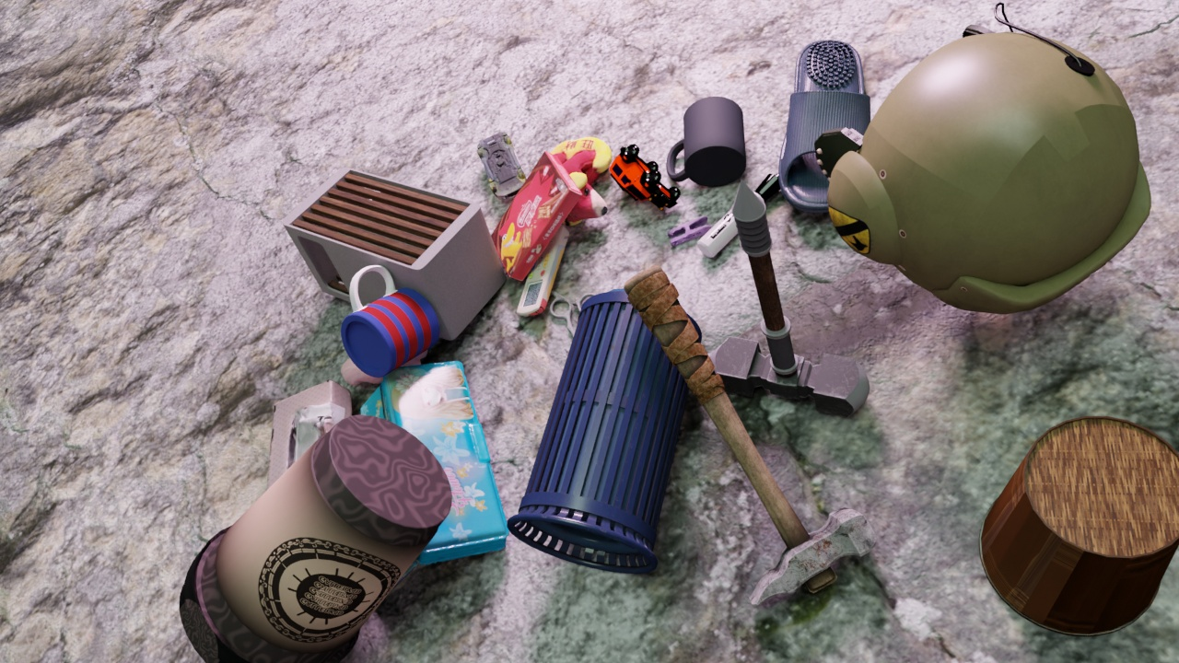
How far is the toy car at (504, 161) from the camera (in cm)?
110.9
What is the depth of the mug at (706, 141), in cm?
100.4
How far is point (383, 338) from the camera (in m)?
0.98
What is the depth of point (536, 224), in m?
1.00
